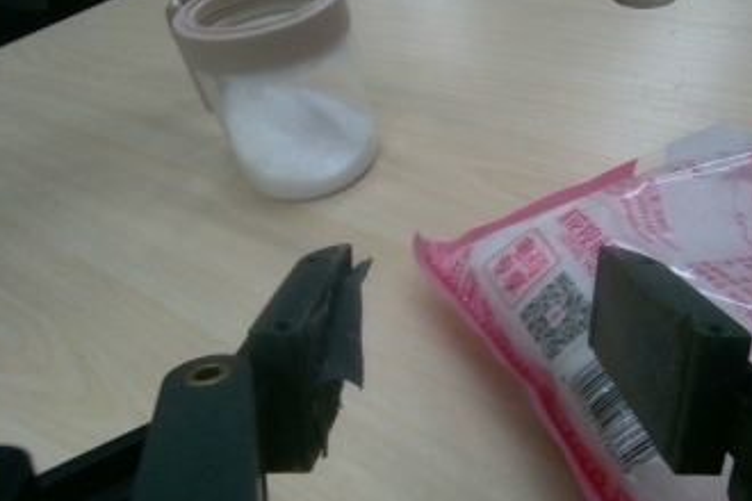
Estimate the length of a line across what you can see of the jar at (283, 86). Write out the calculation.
Real size ≈ 7.5 cm
Opposite edges: (207, 106), (355, 69)
Apparent size = √((355 - 207)² + (106 - 69)²) = 153 px
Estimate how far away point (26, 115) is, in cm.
38.6
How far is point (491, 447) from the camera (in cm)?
16.6
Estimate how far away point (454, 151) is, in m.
0.285
